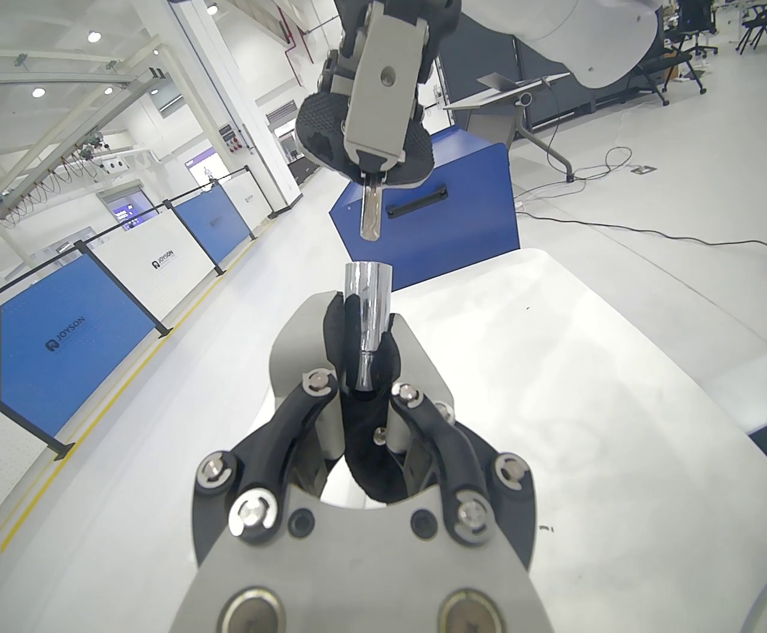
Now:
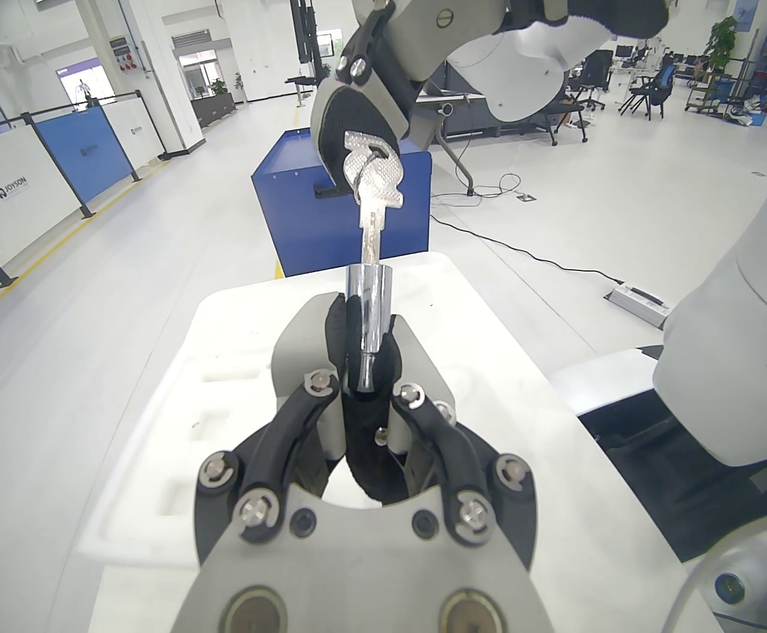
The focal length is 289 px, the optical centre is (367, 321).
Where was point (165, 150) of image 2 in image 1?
[272, 209]
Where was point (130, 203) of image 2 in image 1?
[250, 258]
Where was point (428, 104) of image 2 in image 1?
[503, 100]
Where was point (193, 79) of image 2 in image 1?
[288, 145]
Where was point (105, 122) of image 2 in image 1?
[225, 196]
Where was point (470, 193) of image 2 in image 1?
[570, 179]
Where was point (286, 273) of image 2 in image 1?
hidden
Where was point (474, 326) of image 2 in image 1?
[587, 326]
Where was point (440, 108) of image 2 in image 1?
[517, 100]
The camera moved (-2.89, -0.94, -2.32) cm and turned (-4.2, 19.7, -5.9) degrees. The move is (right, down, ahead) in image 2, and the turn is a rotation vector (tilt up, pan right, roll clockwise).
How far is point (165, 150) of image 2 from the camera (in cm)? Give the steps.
Match in image 1: (272, 209)
Lens distortion: too large to triangulate
Depth by eye ≈ 499.4 cm
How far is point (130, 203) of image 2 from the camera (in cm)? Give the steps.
Match in image 1: (250, 258)
Lens distortion: too large to triangulate
Depth by eye ≈ 334.2 cm
